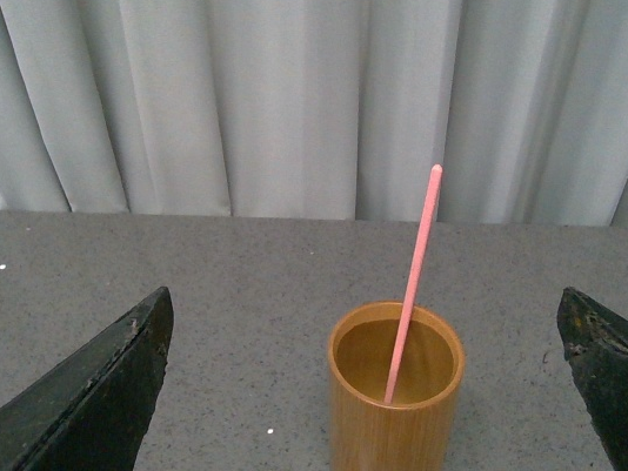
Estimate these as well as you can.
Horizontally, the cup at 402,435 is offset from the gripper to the right.
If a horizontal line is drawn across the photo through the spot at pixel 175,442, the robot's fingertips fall above it.
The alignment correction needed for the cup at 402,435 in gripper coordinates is 4.0 centimeters right and 18.1 centimeters down.
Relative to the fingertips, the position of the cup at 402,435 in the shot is lower.
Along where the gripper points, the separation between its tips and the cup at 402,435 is 8.4 centimeters.
